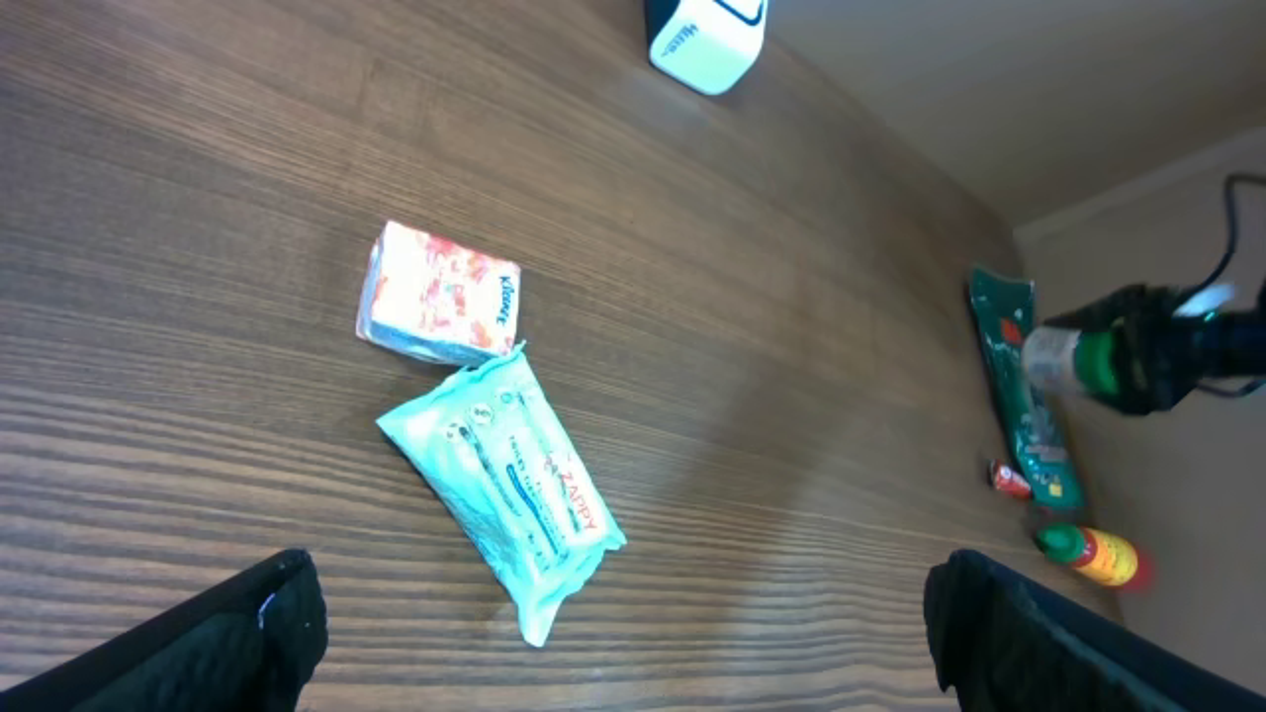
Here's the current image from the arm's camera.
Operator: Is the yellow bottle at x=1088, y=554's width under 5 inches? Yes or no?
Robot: yes
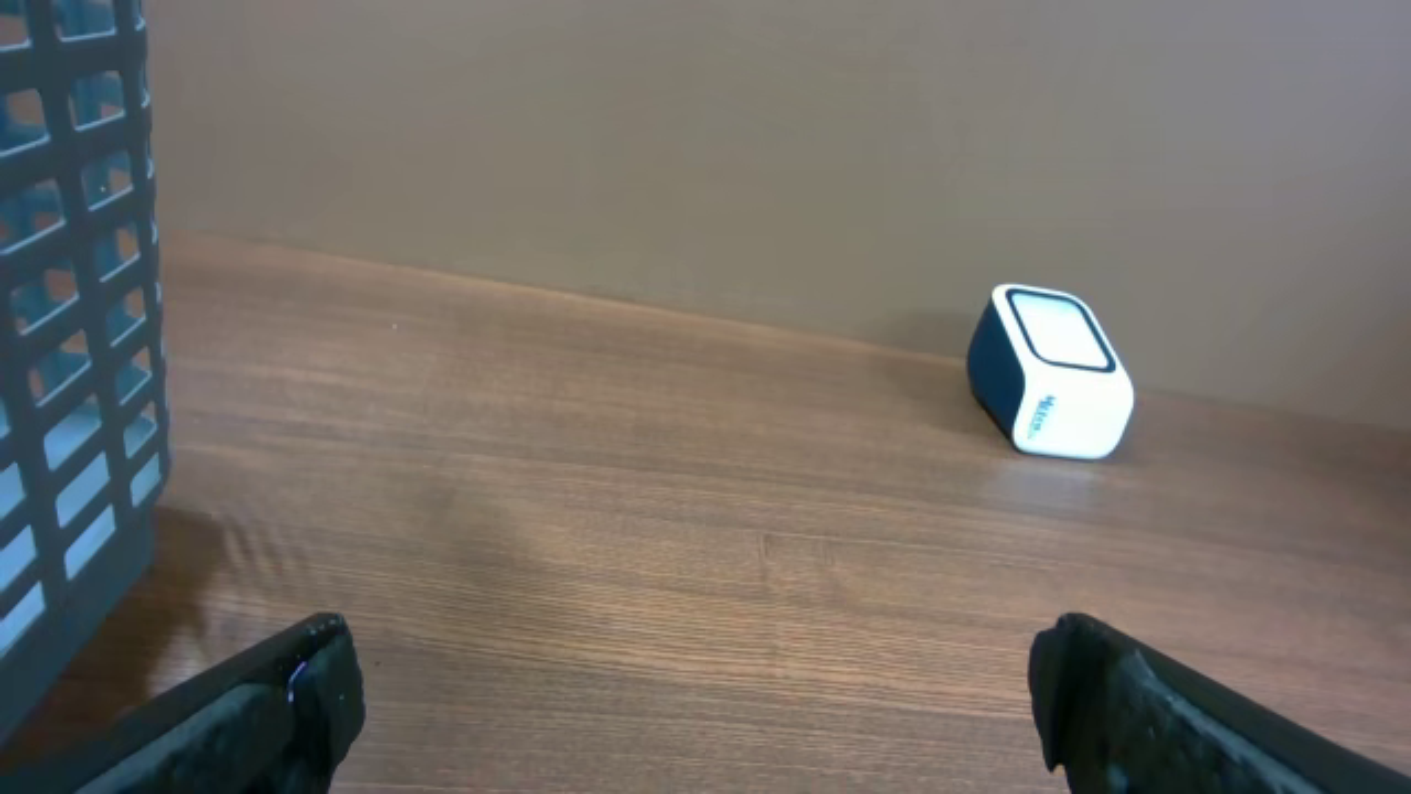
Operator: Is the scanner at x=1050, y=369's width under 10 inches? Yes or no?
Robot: yes
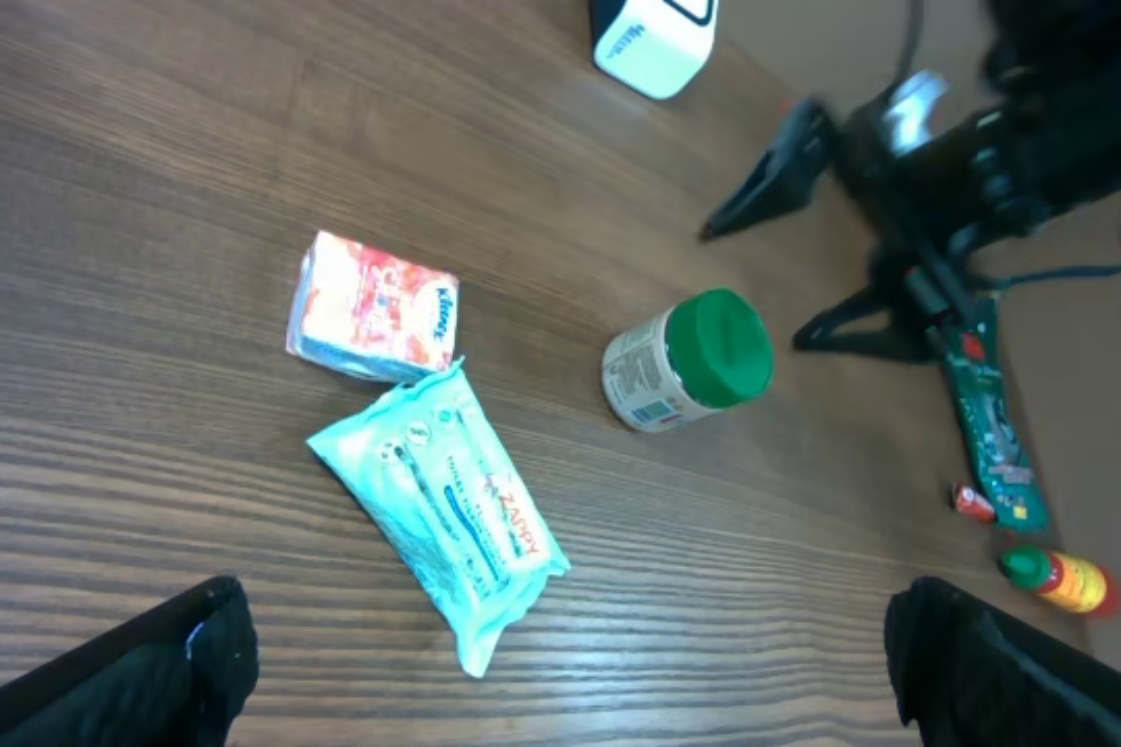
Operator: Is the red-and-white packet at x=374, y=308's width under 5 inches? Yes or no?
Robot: yes
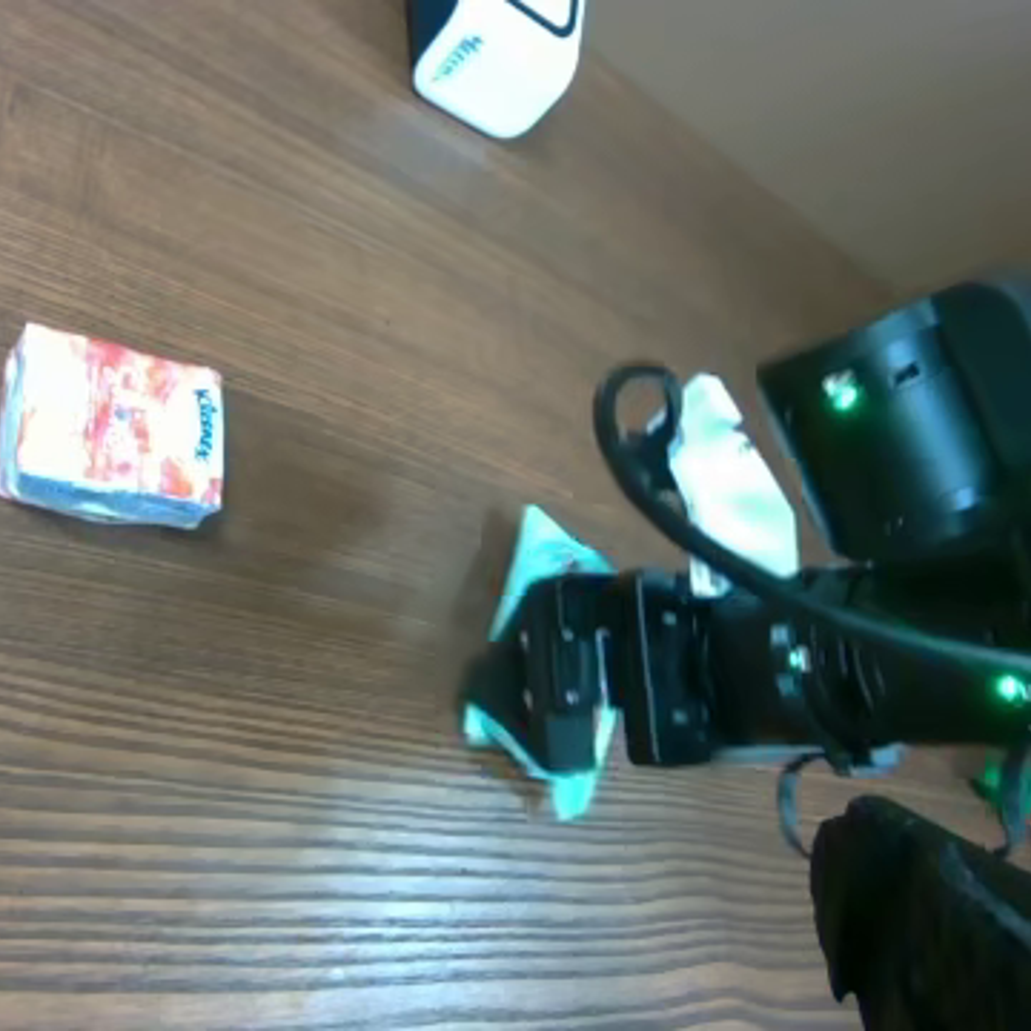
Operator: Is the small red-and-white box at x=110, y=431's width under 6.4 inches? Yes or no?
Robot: yes
